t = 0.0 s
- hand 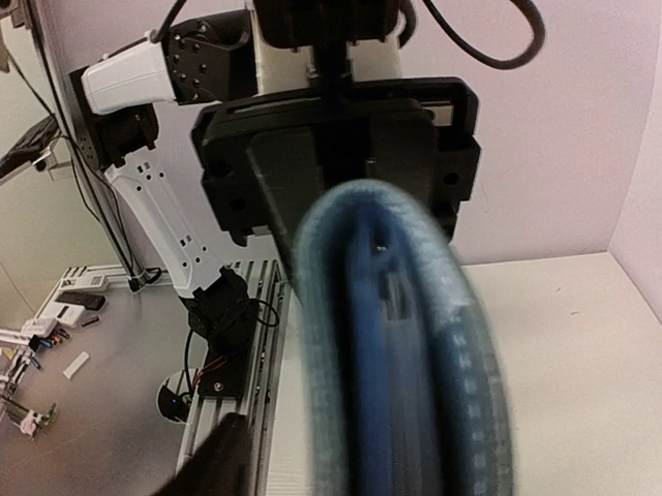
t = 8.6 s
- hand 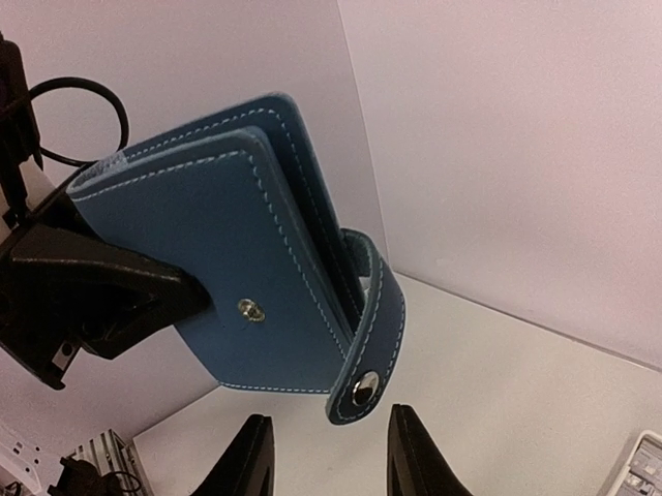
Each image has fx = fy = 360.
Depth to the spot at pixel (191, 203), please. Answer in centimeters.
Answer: 8.1
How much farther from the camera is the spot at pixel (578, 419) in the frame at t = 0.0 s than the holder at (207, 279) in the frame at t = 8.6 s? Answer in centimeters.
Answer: 27.1
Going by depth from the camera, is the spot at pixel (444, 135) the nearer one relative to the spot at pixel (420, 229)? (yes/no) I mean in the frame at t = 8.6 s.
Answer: Yes.
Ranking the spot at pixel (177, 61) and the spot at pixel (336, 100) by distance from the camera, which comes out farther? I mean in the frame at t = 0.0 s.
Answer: spot at pixel (177, 61)
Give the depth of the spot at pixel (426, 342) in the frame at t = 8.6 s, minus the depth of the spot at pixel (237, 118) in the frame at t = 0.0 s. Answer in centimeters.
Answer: 53.4
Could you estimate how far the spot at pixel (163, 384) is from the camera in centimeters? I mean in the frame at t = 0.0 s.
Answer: 49.7
